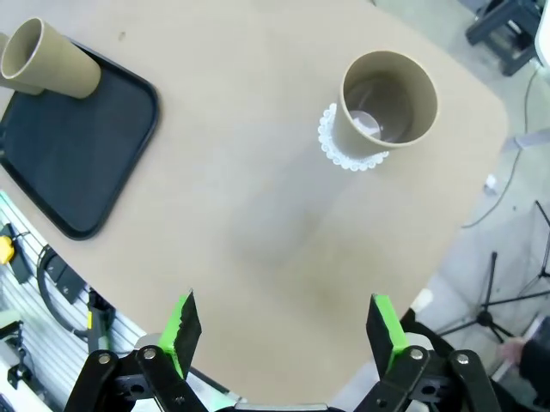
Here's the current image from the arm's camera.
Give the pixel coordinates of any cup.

column 387, row 98

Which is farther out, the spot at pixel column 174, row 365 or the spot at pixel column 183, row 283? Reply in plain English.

Of the two, the spot at pixel column 174, row 365 and the spot at pixel column 183, row 283, the farther is the spot at pixel column 183, row 283.

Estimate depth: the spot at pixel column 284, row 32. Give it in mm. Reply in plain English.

In camera coordinates, the spot at pixel column 284, row 32 has a depth of 383 millimeters.

